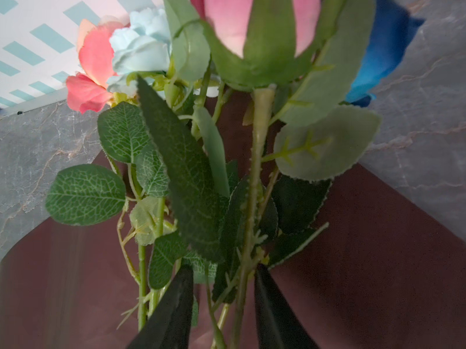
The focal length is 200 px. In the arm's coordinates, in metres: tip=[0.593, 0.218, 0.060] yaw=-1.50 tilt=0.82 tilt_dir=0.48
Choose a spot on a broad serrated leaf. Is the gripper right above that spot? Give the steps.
Broad serrated leaf: at (85, 199)
Going straight down, the gripper lands at: (221, 278)
Error right in the image ~ -0.063 m
Error up in the image ~ 0.036 m
Image right, in the arm's axes = (cos(yaw), sin(yaw)) = (cos(-1.50), sin(-1.50)) = (0.071, -0.997)
Image up, in the arm's axes = (-sin(yaw), cos(yaw)) = (0.997, 0.071)
Move = error right * image right + error up * image up = -0.063 * (0.071, -0.997) + 0.036 * (0.997, 0.071) = (0.031, 0.065) m
Target = tip + move = (0.593, 0.218) + (0.031, 0.065) = (0.624, 0.283) m
Length of the move = sqrt(0.031**2 + 0.065**2) = 0.072 m
Lined up (within 0.02 m)? 0.072 >= 0.02, so no
